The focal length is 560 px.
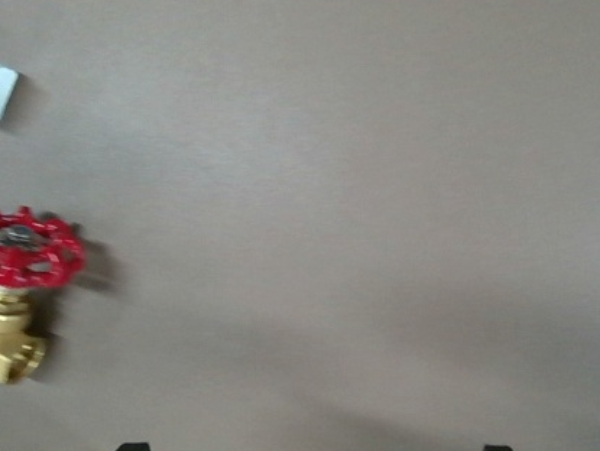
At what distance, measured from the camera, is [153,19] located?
0.262 m

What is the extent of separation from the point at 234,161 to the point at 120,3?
3.44 inches

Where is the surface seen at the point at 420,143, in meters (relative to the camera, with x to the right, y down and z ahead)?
(0.052, -0.035, 0.240)

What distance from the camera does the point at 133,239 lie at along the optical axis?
0.264 meters

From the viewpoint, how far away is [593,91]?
8.94 inches

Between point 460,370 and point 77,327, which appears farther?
point 77,327

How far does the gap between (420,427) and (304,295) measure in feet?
0.256

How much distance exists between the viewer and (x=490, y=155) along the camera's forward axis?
9.24 inches

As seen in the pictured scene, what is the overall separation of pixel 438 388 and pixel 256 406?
83 millimetres

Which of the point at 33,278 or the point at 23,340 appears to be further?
the point at 23,340

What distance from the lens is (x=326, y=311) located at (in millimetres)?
248

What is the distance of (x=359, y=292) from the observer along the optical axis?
24.5cm

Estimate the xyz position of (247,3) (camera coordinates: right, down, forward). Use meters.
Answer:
(-0.022, -0.096, 0.254)

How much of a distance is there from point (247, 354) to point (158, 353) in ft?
0.139

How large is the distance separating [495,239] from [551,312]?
1.58 inches

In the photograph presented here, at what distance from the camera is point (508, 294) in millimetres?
233

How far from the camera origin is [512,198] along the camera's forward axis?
0.233 m

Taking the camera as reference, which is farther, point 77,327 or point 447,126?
point 77,327

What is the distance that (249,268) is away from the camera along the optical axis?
0.833ft

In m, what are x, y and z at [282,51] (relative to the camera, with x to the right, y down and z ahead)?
(-0.007, -0.076, 0.251)

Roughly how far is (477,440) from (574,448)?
0.042 meters
